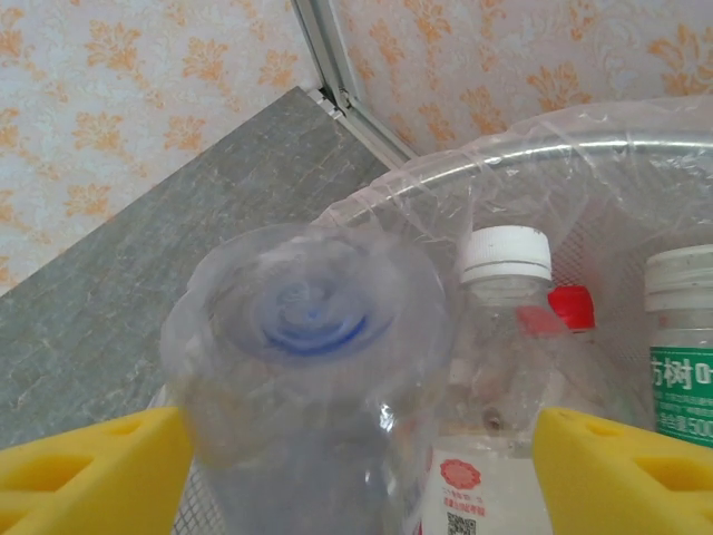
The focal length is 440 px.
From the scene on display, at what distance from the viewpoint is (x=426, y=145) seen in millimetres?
520

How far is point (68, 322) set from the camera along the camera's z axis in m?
0.496

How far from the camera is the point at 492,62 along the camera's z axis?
1.054ft

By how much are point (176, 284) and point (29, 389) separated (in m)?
0.191

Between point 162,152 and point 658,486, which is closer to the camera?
point 658,486

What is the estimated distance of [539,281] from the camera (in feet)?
0.466

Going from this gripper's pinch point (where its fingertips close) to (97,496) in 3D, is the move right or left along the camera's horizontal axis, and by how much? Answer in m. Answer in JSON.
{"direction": "left", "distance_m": 0.039}

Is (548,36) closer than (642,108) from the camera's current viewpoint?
No

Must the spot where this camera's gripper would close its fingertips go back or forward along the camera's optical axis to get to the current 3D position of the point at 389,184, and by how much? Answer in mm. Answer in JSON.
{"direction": "forward", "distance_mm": 42}

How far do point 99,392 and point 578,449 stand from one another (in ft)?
1.616

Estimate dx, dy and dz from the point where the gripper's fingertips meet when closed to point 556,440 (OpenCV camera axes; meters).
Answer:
(0.038, -0.001, -0.009)

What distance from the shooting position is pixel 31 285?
1.749ft

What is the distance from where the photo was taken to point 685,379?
0.409 ft

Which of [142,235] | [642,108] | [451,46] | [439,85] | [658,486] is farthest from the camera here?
[142,235]

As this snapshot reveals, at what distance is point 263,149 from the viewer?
1.793ft

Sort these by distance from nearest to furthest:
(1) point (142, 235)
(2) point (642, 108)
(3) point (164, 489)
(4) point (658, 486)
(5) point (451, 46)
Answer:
(4) point (658, 486)
(3) point (164, 489)
(2) point (642, 108)
(5) point (451, 46)
(1) point (142, 235)

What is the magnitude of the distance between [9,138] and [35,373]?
25.1cm

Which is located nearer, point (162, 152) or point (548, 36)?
point (548, 36)

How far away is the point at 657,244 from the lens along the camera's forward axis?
14.3 cm

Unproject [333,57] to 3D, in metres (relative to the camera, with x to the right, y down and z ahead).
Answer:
(-0.035, -0.262, 0.551)

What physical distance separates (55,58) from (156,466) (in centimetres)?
47.9

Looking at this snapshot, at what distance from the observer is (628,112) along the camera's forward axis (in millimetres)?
127

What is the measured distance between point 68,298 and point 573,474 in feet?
1.904

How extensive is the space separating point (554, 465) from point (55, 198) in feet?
1.917

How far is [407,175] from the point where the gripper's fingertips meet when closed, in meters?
0.077

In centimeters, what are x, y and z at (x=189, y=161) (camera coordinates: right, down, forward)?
(-22.4, -13.5, 56.8)

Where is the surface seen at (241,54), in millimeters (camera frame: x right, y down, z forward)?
(-142, -248, 512)
